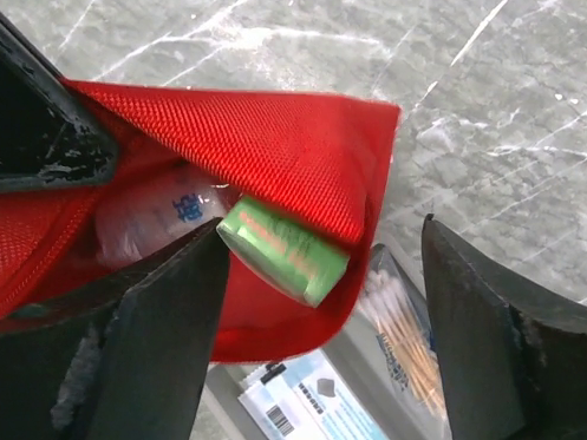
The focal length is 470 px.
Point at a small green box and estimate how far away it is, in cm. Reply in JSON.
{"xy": [285, 247], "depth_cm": 12.0}
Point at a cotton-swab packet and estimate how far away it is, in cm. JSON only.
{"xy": [405, 339], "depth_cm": 28.5}
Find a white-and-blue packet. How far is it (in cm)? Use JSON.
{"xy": [308, 405], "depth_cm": 28.8}
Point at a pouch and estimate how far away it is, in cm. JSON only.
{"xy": [273, 146], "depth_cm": 11.8}
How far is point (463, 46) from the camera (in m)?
0.31
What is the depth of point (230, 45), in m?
0.32
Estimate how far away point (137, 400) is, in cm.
8.4
